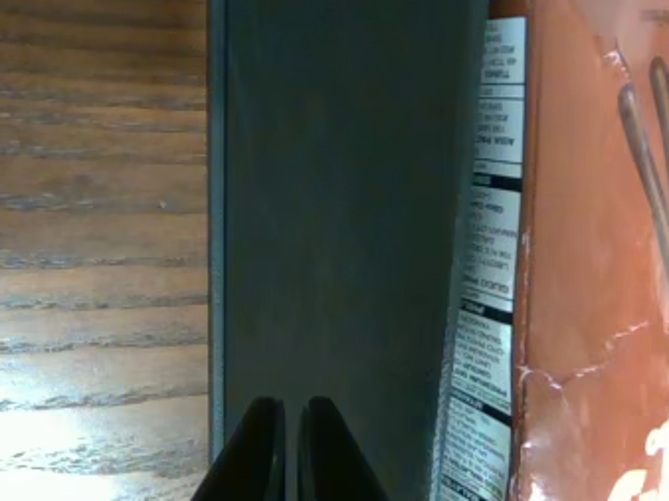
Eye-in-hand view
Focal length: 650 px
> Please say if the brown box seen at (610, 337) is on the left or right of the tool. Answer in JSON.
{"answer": "right"}
